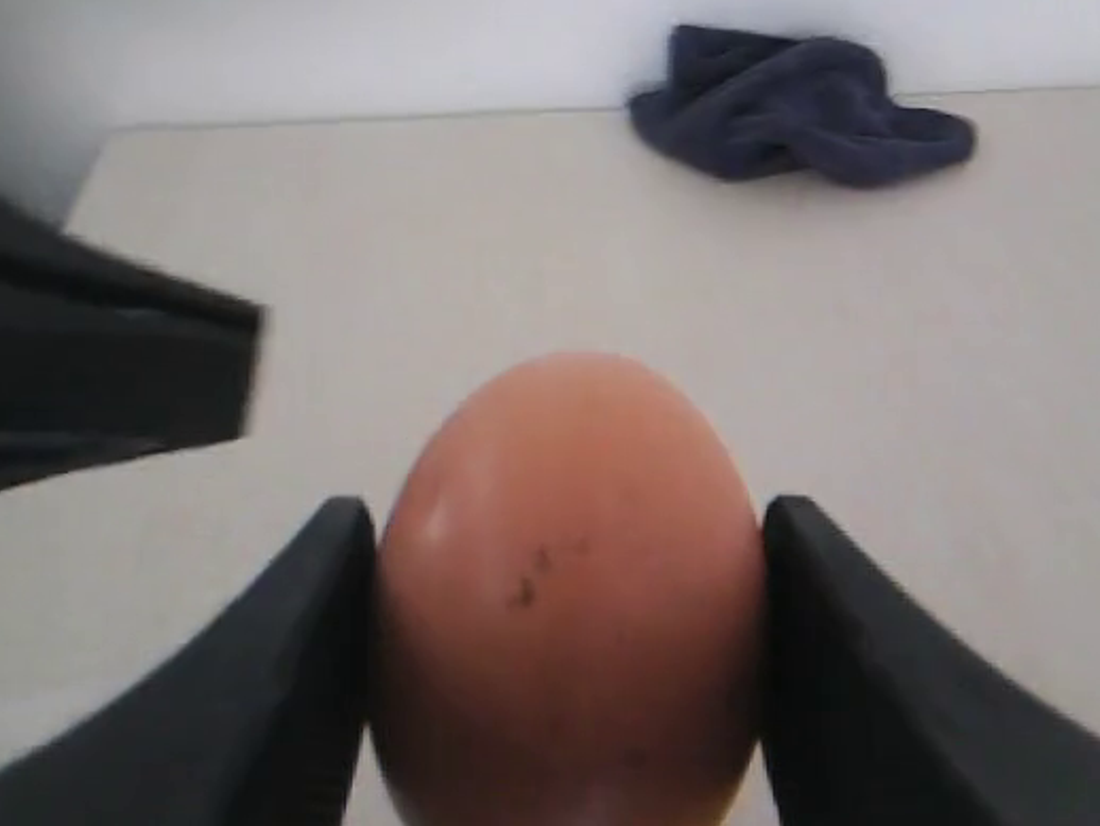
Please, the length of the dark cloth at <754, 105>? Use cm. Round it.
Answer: A ruler laid along the dark cloth at <754, 105> would read about 22 cm.
